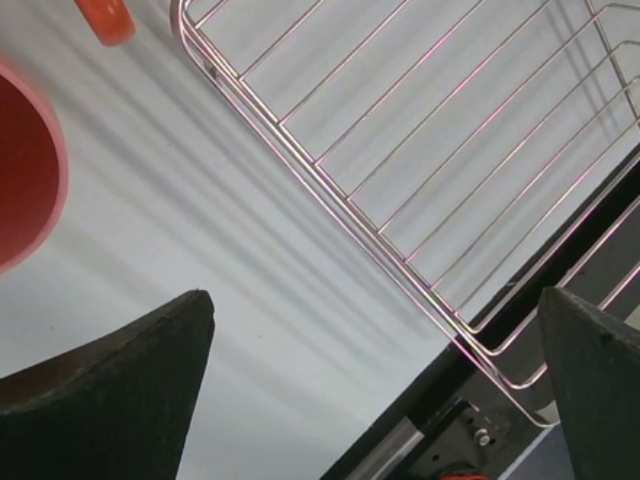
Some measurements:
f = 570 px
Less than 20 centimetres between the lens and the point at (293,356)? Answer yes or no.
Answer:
no
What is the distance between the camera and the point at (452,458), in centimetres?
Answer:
approximately 45.7 centimetres
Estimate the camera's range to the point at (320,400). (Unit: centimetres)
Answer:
approximately 39.1 centimetres
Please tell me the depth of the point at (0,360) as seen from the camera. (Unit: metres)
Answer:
approximately 0.305 metres
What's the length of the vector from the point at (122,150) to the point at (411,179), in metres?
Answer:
approximately 0.168 metres
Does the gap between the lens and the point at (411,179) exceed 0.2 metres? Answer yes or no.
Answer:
yes
